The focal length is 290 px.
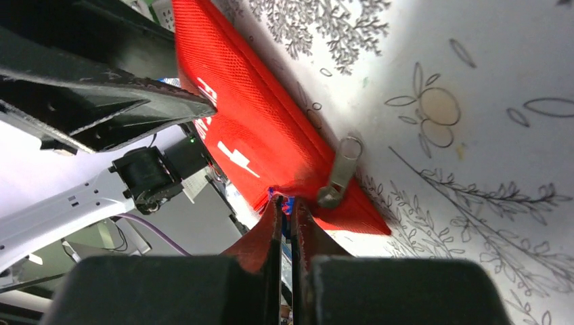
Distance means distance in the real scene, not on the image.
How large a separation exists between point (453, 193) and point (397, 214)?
0.033 m

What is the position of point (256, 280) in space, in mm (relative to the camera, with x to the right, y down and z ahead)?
(-5, 18, 45)

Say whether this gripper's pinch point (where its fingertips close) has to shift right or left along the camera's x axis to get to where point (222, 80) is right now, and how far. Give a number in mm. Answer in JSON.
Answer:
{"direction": "left", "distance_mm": 30}

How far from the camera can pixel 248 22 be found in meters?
0.123

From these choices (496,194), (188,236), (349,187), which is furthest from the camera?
(188,236)

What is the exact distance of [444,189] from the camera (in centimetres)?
8.1

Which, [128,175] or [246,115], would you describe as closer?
[246,115]

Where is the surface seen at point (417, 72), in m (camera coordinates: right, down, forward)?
(0.029, -0.021, 0.067)

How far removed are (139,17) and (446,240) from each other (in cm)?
18.2

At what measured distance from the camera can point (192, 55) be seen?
0.143m

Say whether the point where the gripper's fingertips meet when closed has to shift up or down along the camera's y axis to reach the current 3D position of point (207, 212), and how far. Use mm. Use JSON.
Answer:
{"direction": "down", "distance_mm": 385}

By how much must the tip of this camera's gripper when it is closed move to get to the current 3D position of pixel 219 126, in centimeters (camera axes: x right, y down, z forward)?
(-4.2, -4.2, 3.1)

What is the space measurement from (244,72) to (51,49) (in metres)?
0.093

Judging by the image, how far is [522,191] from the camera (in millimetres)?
61

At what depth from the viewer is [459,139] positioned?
6.7 cm

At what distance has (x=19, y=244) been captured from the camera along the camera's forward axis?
14.76 inches

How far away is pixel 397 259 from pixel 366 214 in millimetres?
85

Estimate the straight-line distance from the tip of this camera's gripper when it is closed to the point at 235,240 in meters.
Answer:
2.457

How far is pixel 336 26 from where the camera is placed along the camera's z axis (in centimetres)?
8.0

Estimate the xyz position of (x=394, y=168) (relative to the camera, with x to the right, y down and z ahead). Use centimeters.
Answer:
(3.4, 0.1, 9.5)

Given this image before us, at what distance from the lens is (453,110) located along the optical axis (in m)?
0.065

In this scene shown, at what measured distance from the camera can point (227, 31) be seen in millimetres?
119

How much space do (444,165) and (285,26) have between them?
0.226 ft

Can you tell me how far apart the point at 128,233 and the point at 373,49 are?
97.9 cm

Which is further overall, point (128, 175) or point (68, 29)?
point (128, 175)

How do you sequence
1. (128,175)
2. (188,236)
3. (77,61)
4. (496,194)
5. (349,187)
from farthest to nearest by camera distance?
(188,236) > (128,175) > (77,61) > (349,187) > (496,194)
